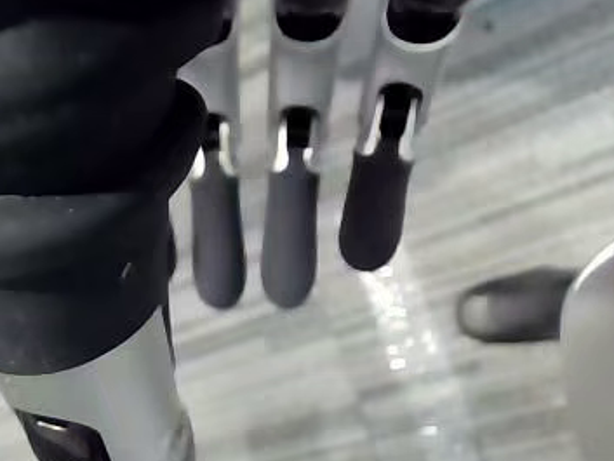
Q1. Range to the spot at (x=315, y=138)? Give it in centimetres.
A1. The depth is 13.3 cm.

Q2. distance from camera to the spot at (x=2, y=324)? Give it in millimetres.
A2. Around 61 mm.

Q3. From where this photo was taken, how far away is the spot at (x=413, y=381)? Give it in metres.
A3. 0.578 m from the camera.

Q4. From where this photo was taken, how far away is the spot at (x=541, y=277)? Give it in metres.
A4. It's roughly 0.526 m from the lens.

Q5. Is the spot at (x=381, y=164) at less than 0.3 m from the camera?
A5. Yes

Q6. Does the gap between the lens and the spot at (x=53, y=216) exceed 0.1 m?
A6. No

